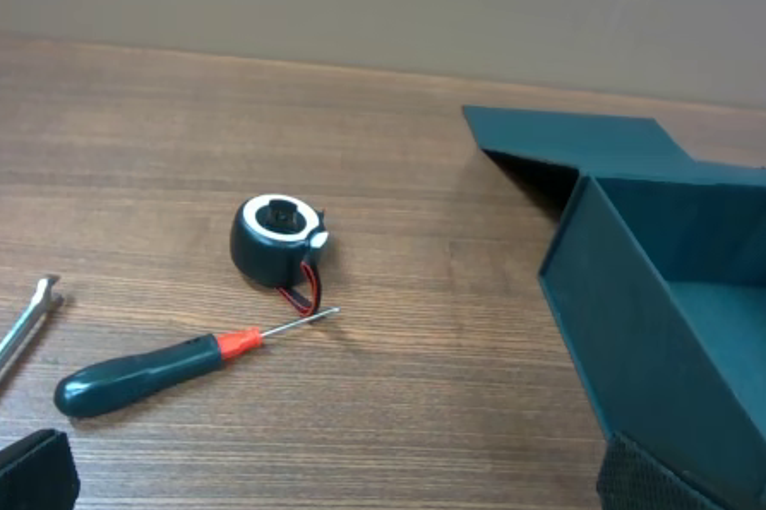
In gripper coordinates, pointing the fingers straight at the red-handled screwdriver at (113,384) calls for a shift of 4 in left and 4 in down.
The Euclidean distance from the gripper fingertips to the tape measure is 9 in.
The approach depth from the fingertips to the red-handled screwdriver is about 5 in.
